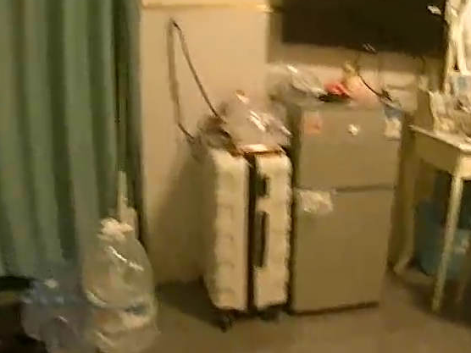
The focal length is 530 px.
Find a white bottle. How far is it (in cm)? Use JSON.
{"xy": [116, 271], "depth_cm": 161.2}
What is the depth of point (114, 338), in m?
1.695
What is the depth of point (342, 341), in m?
1.866
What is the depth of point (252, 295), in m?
1.920
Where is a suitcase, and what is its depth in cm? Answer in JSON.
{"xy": [248, 191], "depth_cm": 174.5}
